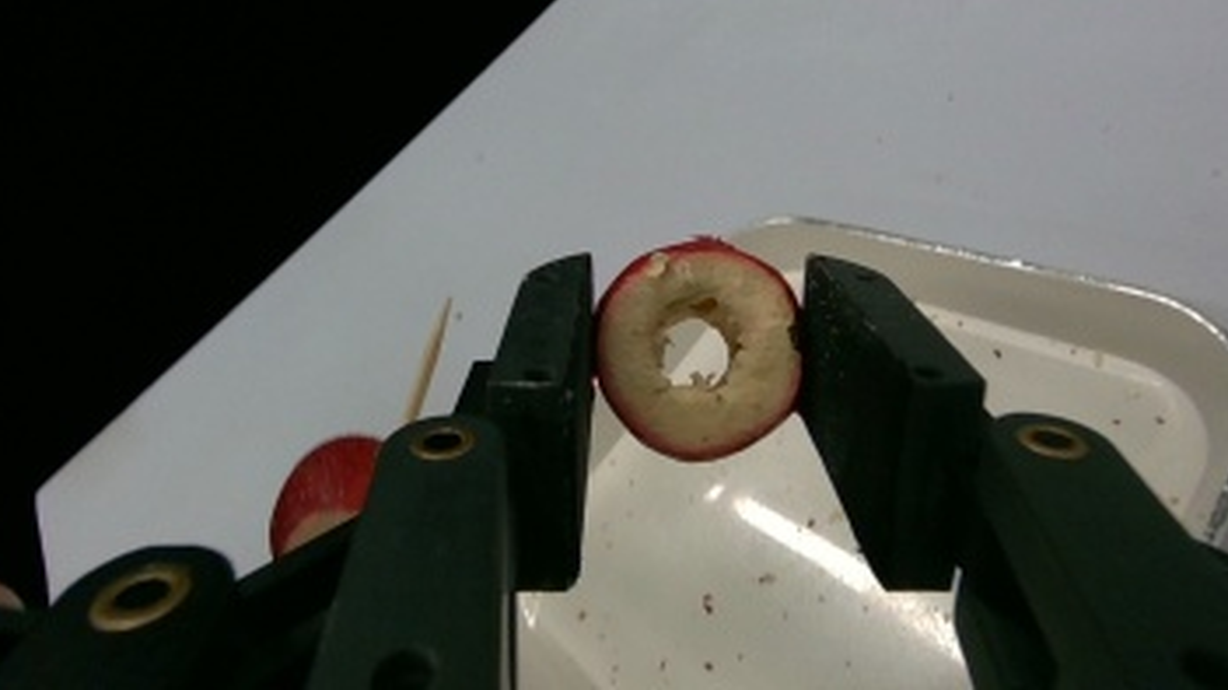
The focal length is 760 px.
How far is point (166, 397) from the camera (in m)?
0.451
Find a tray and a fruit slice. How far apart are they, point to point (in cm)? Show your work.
Tray: pixel (729, 597), depth ≈ 18.1 cm
Fruit slice: pixel (697, 278), depth ≈ 8.3 cm
Gap in the image plane ≈ 7.9 cm
Depth gap = 18.1 - 8.3 = 9.8 cm
Distance = sqrt(gap in the image plane^2 + depth gap^2) = sqrt(7.9^2 + 9.8^2) = 12.6 cm
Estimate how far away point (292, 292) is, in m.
0.459
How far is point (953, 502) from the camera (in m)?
0.070
